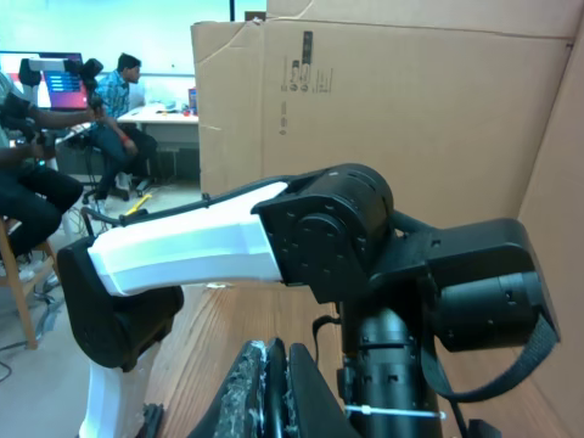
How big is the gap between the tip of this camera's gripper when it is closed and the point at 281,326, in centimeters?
89.7

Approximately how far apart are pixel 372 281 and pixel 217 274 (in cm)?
11.7

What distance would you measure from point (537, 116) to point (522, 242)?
90.5cm

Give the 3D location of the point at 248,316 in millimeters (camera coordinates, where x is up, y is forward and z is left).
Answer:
(-246, 989, 109)

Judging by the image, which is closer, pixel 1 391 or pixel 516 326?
pixel 516 326

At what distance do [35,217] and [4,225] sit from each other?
123mm

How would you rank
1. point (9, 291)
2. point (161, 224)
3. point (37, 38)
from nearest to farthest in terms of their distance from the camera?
point (161, 224)
point (9, 291)
point (37, 38)

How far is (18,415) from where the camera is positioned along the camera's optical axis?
1491 millimetres

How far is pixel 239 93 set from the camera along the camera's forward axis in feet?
2.90

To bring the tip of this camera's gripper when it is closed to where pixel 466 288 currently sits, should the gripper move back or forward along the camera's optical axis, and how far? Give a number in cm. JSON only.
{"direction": "forward", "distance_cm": 12.5}

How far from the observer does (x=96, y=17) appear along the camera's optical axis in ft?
11.16

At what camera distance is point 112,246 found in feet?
1.06

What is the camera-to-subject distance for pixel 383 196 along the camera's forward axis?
0.863 ft

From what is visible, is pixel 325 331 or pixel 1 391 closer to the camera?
pixel 325 331

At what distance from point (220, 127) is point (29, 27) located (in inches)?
140.27

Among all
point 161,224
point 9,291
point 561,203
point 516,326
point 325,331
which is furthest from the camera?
point 9,291

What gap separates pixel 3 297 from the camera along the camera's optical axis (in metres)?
2.13

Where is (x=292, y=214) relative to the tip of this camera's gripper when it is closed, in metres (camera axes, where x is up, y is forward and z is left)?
(0.037, 0.140, -0.002)

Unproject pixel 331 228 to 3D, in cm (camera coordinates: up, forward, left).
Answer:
(-0.5, 22.2, -2.2)

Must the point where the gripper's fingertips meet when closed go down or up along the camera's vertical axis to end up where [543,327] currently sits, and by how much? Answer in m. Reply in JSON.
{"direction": "down", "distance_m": 0.021}

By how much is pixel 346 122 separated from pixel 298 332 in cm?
51.2

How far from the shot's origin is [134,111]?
11.772 feet

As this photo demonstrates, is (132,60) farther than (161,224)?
Yes

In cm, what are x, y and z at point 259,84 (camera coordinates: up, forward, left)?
(30.1, 88.1, 7.3)

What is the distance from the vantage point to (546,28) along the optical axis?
881 millimetres

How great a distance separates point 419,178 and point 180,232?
80.8cm

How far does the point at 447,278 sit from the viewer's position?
0.22 m
